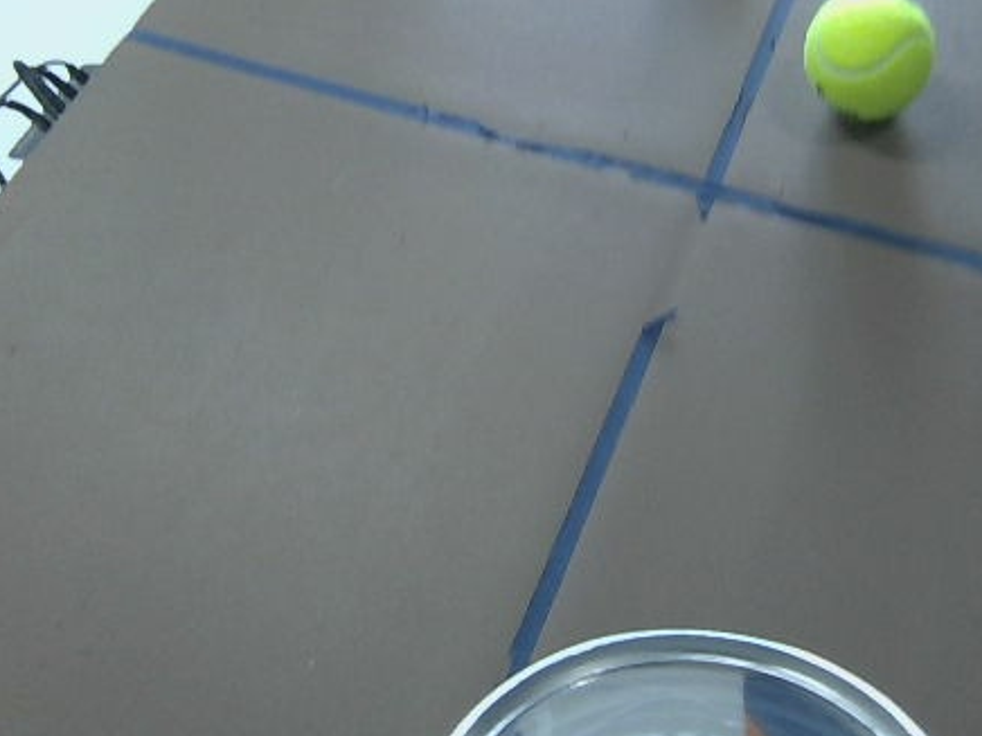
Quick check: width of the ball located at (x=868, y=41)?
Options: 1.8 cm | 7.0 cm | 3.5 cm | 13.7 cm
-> 7.0 cm
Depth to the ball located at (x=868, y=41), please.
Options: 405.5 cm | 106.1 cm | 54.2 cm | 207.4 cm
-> 54.2 cm
